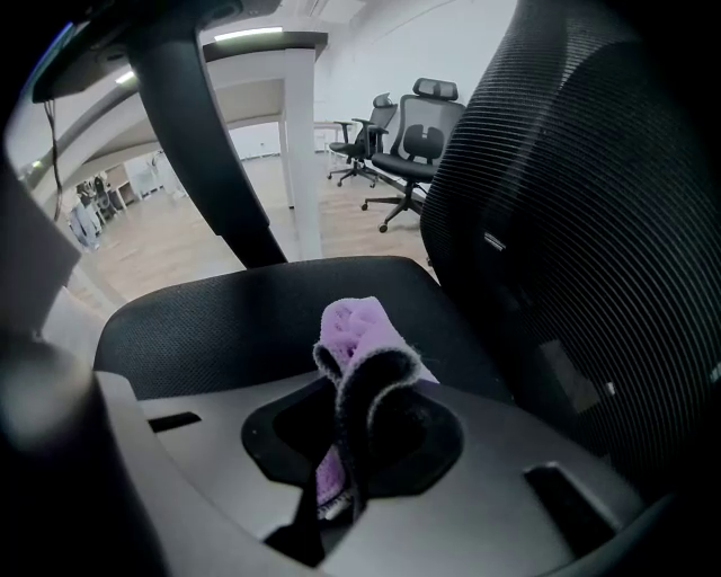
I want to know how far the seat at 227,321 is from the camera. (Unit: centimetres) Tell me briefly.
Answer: It's roughly 11.4 cm from the lens.
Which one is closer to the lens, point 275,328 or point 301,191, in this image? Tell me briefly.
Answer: Closer: point 275,328
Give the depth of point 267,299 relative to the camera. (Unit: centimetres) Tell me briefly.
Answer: Estimated at 13.2 cm.
